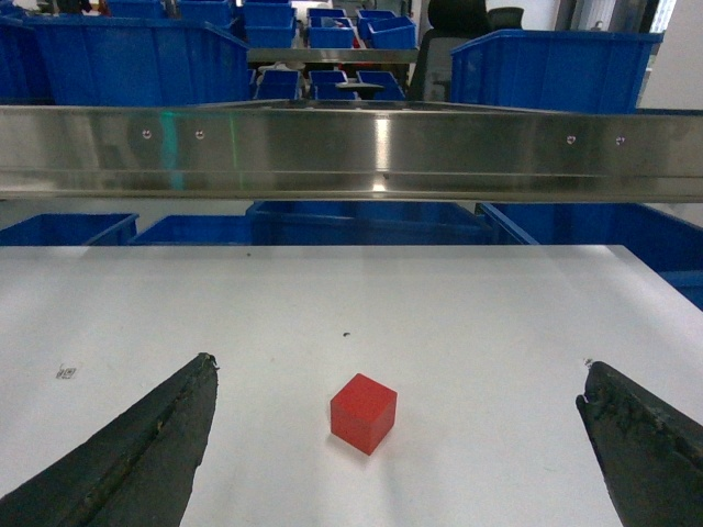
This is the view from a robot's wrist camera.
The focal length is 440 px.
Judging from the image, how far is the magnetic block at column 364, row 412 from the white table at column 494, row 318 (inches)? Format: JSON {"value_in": 8.2}
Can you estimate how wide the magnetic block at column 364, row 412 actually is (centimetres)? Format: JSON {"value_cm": 4.9}
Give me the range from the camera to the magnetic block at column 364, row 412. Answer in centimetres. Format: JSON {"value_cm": 30.1}
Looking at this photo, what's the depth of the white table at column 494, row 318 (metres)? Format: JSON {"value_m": 0.452}
